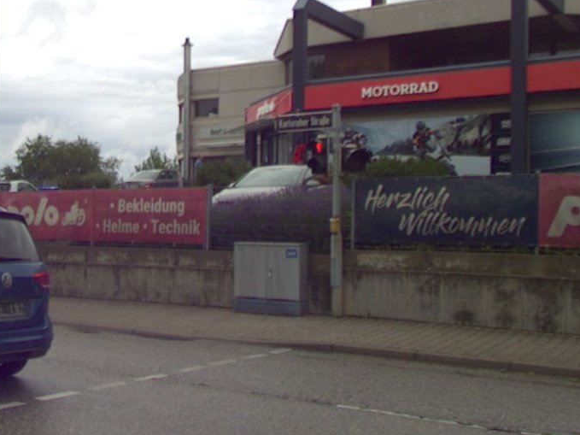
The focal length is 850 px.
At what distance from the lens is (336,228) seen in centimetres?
1312

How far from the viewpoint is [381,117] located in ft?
101

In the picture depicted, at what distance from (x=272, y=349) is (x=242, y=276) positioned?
8.37 feet

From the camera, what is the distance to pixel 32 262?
6.41m

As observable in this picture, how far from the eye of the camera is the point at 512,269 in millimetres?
12438

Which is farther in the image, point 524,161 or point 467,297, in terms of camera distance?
point 524,161

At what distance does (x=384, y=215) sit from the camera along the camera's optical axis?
43.5ft

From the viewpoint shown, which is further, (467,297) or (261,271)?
(261,271)

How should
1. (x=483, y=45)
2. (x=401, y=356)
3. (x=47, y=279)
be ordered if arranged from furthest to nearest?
1. (x=483, y=45)
2. (x=401, y=356)
3. (x=47, y=279)

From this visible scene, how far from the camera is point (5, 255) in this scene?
6070 mm

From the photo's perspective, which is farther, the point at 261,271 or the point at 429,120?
the point at 429,120

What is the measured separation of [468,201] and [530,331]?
6.06 ft

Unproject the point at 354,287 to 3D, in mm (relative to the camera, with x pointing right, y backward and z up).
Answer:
(890, -13236, -996)

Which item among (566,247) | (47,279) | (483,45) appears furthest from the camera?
(483,45)

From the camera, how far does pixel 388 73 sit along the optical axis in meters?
36.8

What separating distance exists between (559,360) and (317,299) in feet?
13.1

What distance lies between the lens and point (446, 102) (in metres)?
29.6

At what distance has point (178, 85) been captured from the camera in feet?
145

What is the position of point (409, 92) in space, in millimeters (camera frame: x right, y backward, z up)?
(3750, -29912, 3997)

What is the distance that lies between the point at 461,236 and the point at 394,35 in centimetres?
2458

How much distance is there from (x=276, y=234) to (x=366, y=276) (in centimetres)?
167

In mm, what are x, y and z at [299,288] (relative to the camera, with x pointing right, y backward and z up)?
(91, -13259, -1029)

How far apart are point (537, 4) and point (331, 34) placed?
7796 millimetres
